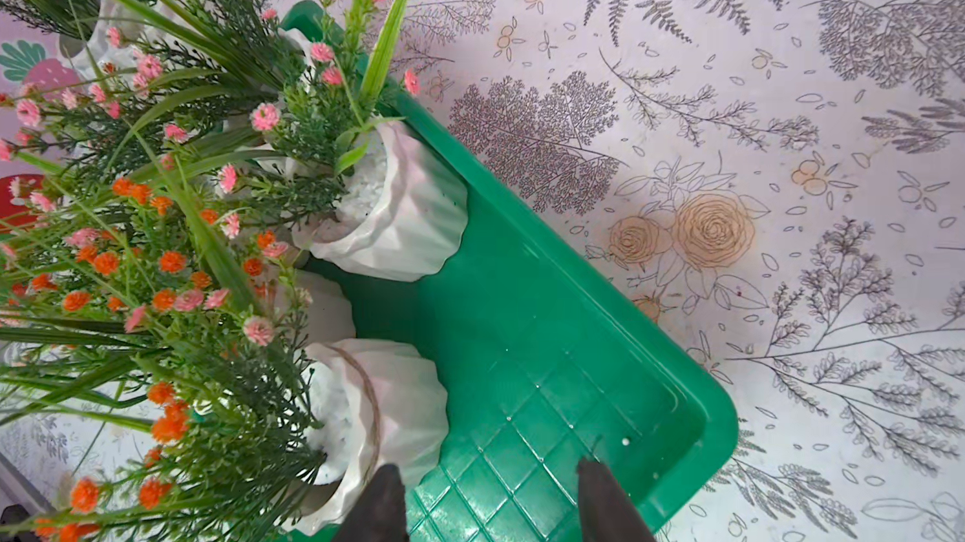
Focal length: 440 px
[request] Assuming the gripper does not move, does the green storage box at <566, 380> need to slide leftward to line up with it?
[reply] Yep
[request] in this photo, which way does the white pot at <406, 238> have to slide to end up at the green storage box at <566, 380>: right or left?
[reply] Right
[request] Within the camera frame, is the green storage box at <566, 380> situated up or down from the white pot at <406, 238>?
[reply] Down
[request] If the camera-carrying gripper advances 20 centimeters, do the fingertips travel past the point even with the white pot at <406, 238>?
[reply] Yep
